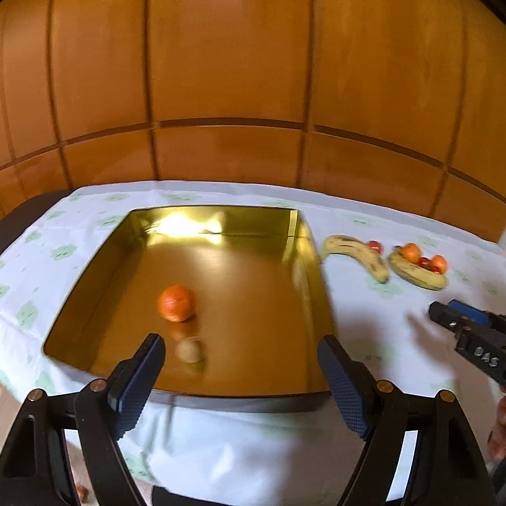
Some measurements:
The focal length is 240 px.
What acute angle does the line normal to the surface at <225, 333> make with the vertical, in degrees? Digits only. 1
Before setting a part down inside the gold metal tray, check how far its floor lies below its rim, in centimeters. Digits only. 5.3
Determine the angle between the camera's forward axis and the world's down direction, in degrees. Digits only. 51
